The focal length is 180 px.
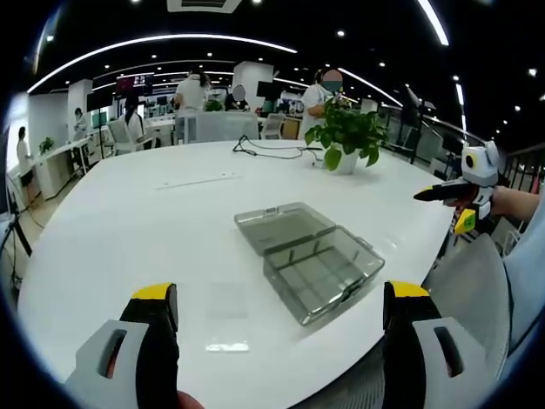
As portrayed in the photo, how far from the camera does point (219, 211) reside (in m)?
0.406

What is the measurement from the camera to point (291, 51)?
3.540 m

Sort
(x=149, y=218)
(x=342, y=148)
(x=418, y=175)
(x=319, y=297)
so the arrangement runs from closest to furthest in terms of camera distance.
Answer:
(x=319, y=297), (x=149, y=218), (x=342, y=148), (x=418, y=175)

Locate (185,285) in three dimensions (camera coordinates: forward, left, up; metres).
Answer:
(0.226, 0.126, -0.117)

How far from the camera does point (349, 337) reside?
17.6 centimetres

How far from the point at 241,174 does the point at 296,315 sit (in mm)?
493

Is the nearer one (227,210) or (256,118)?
(227,210)

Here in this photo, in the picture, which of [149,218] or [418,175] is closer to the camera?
[149,218]

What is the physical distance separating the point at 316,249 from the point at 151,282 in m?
0.281

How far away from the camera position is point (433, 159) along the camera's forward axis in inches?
145.60

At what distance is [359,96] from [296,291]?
5922 millimetres

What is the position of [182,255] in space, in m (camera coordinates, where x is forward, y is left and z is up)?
(0.276, 0.153, -0.086)

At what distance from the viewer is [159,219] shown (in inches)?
13.70

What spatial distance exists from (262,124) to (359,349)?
323.2cm

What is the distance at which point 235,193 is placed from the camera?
0.488 meters

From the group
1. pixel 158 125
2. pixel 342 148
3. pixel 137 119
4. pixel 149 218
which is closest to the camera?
pixel 149 218

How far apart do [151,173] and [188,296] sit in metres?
0.541

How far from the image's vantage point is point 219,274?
0.255 metres

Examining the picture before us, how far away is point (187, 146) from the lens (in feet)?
3.062

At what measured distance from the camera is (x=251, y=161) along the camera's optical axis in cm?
74.8

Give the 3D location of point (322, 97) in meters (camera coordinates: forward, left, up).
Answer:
(1.461, -0.459, 0.997)

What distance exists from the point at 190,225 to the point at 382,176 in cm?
89.7

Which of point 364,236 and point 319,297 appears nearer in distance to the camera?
point 319,297
